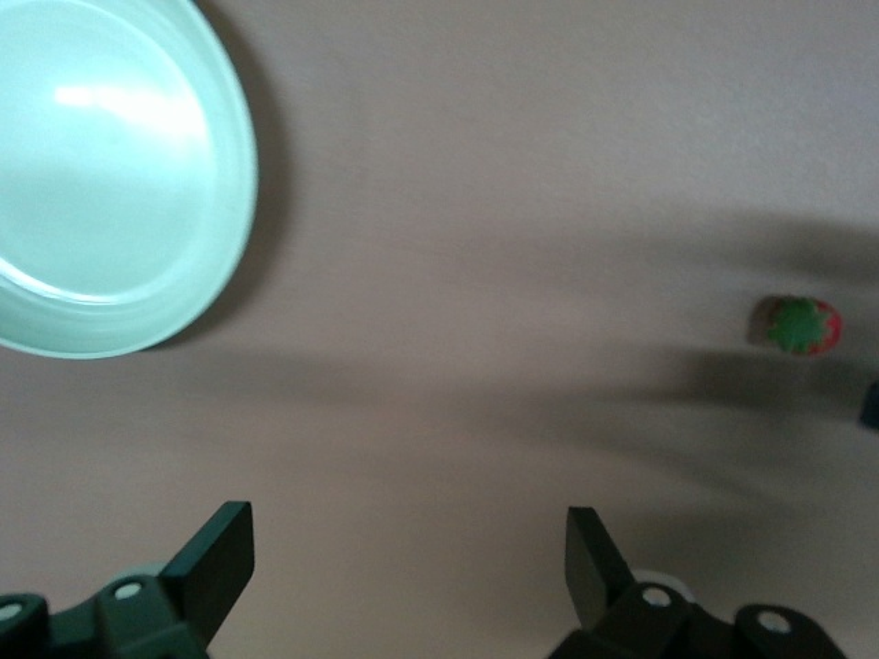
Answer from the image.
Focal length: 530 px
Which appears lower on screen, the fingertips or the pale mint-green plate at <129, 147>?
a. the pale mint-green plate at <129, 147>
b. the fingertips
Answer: b. the fingertips
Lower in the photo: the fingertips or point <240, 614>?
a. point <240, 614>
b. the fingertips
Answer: a. point <240, 614>
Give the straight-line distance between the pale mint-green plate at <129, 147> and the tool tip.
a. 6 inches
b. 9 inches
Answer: b. 9 inches
